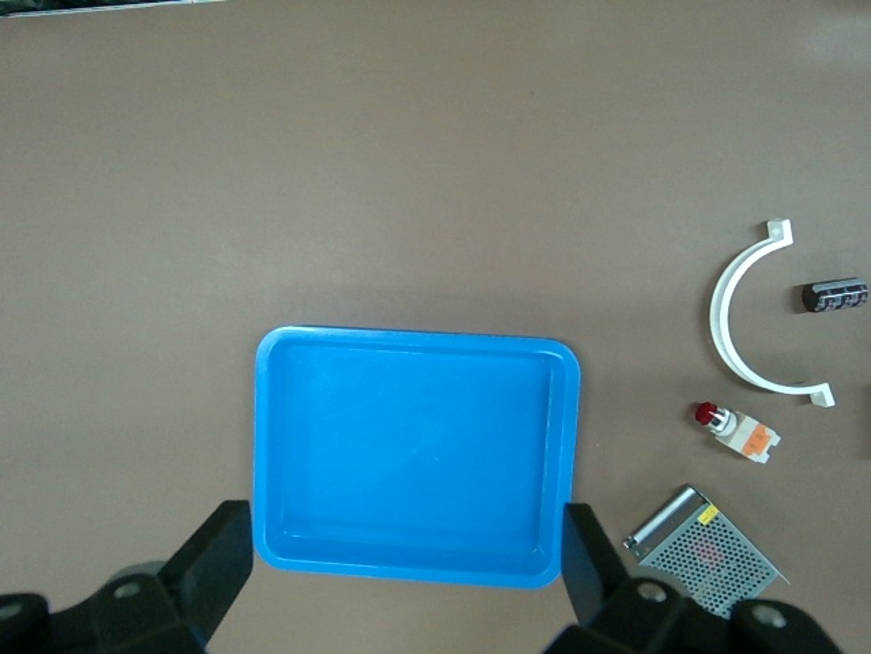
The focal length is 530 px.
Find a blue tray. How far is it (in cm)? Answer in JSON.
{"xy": [415, 450], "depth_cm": 57.6}
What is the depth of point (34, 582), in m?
0.607
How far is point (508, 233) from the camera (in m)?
0.556
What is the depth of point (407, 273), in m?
0.563
